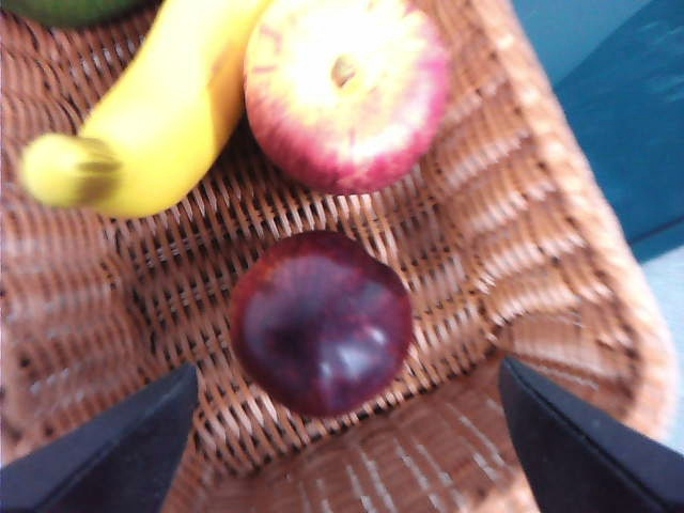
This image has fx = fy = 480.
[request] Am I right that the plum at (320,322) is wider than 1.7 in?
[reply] Yes
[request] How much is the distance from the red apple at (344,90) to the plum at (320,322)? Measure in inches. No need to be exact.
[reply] Looks like 3 in.
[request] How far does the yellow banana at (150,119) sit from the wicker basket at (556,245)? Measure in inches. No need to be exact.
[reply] ~5 in
